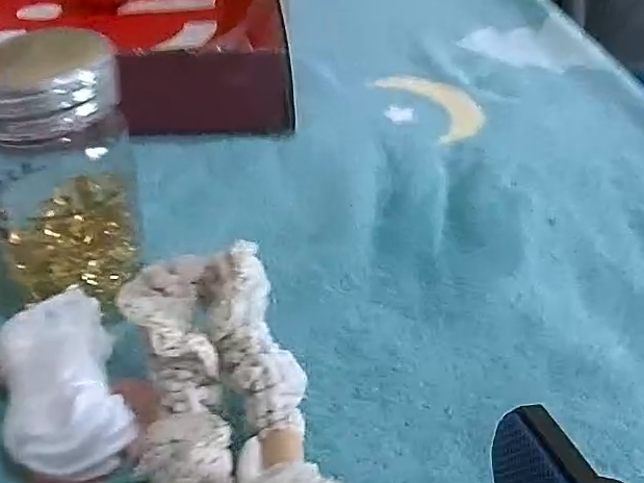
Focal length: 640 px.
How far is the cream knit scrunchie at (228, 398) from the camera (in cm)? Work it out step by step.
True span ≈ 4.0 cm
Edge pixels: (140, 438), (306, 384)
Apparent span = sqrt((306 - 140)^2 + (438 - 384)^2) = 175 px
Distance from the camera = focal length * true span / apparent span = 640 * 4.0 / 175 = 14.6 cm
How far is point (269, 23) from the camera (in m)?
0.230
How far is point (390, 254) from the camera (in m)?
0.205
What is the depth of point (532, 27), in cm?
37.5
